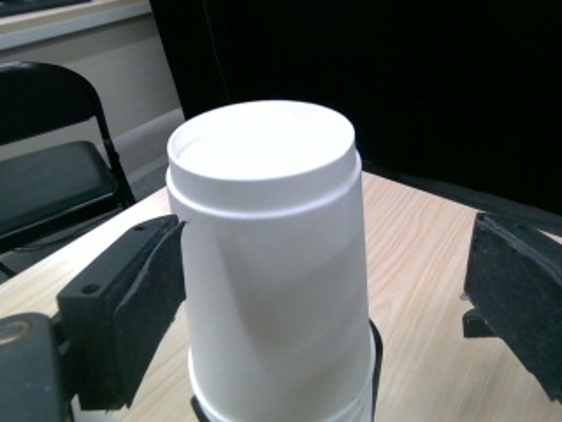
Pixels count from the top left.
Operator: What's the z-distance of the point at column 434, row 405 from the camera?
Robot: Approximately 29 centimetres
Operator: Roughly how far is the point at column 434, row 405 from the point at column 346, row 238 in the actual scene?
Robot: Approximately 23 centimetres
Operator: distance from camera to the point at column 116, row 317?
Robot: Approximately 7 centimetres
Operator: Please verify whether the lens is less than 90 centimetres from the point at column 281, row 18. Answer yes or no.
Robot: No
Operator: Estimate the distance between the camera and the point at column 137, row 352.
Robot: Approximately 7 centimetres
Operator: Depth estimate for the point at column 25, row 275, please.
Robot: Approximately 44 centimetres
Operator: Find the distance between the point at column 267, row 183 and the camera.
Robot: Approximately 11 centimetres
